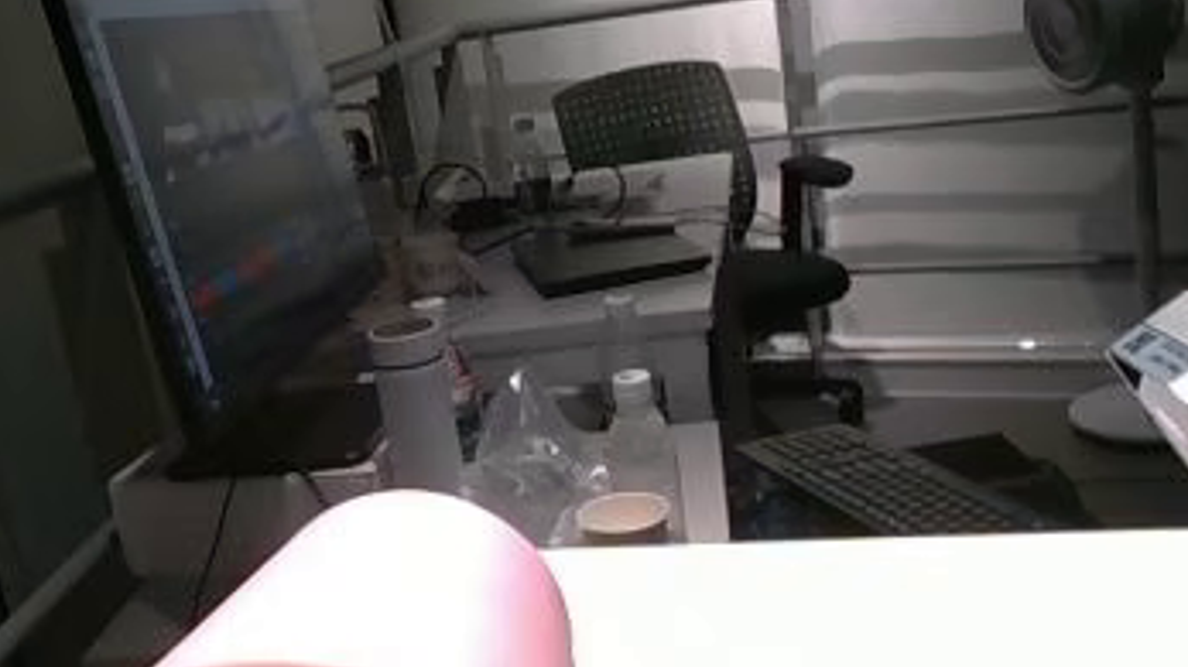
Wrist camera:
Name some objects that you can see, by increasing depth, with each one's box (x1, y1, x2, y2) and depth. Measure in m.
- gray tumbler: [366, 315, 462, 496]; 1.175 m
- clear plastic bottle: [603, 369, 685, 540]; 1.205 m
- clear plastic bag: [466, 366, 609, 544]; 1.209 m
- black keyboard: [736, 424, 1051, 537]; 1.345 m
- clear plastic bottle: [599, 291, 650, 400]; 1.503 m
- black laptop: [514, 229, 709, 298]; 1.864 m
- black office chair: [555, 62, 863, 434]; 3.328 m

